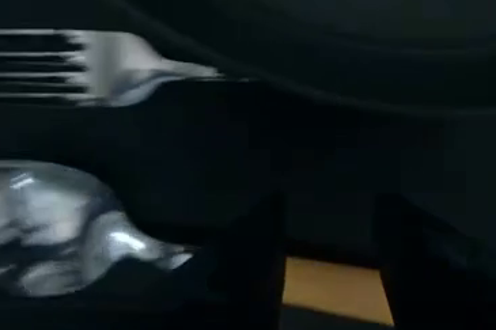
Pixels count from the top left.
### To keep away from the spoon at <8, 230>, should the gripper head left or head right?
right

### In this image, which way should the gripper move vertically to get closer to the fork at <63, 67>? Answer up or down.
up

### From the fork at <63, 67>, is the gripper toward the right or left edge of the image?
right

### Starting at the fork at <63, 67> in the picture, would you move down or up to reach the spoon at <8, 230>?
down

